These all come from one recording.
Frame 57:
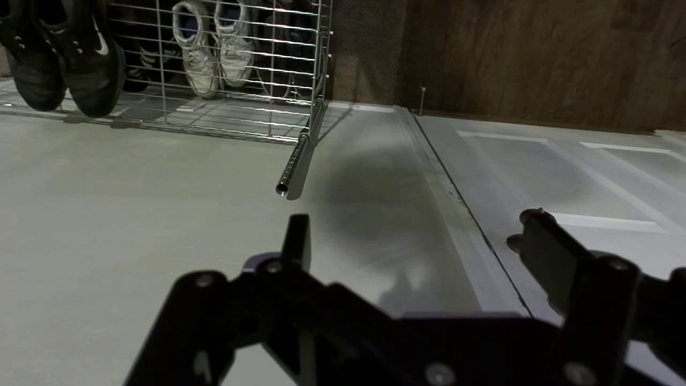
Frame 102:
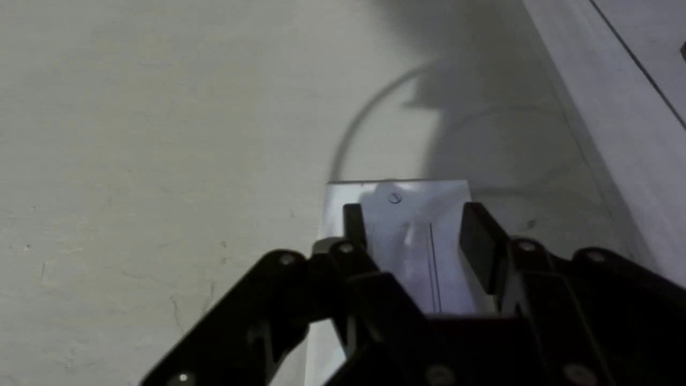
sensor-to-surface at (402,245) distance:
19 cm.
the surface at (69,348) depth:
18 cm.
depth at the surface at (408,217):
20 cm.
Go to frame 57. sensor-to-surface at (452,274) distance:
53 cm.
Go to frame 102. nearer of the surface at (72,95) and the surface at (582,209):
The surface at (582,209).
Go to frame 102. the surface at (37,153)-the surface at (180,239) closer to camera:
The surface at (180,239).
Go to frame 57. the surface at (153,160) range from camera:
80 cm.
